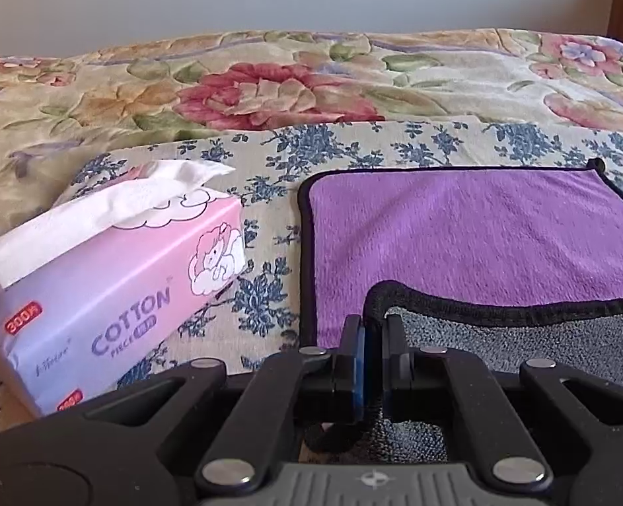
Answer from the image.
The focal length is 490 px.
Q1. Checking: how far is pixel (476, 101) from my camera right now? Round it.
A1. From the lens, pixel (476, 101) is about 61 cm away.

Q2. Can you tell me which is farther away, pixel (372, 261) or pixel (47, 64)?
A2. Comparing how far pixel (372, 261) and pixel (47, 64) are from the camera, the farther is pixel (47, 64).

Q3. between pixel (339, 8) and pixel (87, 273) which is further from camera
A3. Of pixel (339, 8) and pixel (87, 273), the one sitting further away is pixel (339, 8).

